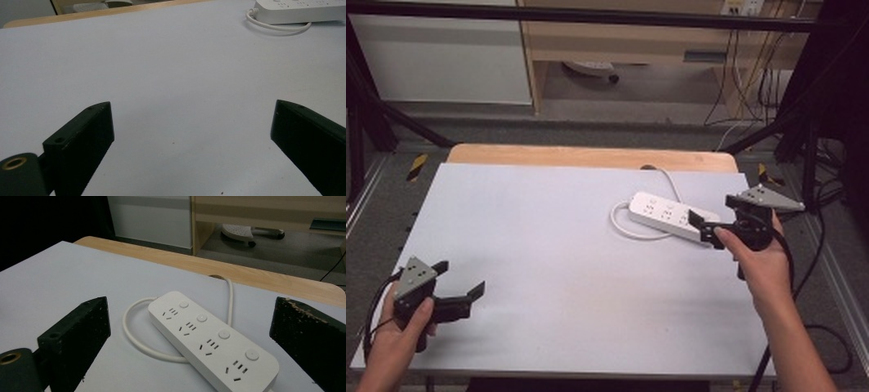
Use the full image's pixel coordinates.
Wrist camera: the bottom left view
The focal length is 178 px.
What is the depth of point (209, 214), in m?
1.41
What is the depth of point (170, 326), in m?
0.26
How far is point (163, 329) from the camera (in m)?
0.27
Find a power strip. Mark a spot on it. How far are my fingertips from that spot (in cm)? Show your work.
Where the fingertips would meet: pixel (186, 304), depth: about 11.2 cm
Power strip: pixel (212, 339), depth: about 23.5 cm
Ahead = object depth - fingertip depth = 23.5 - 11.2 = 12.3 cm
Right of the fingertips: about 4.4 cm
Down from the fingertips: about 5.4 cm
Total distance = sqrt(ahead^2 + right^2 + down^2) = sqrt(12.3^2 + 4.4^2 + 5.4^2) = 14.1 cm
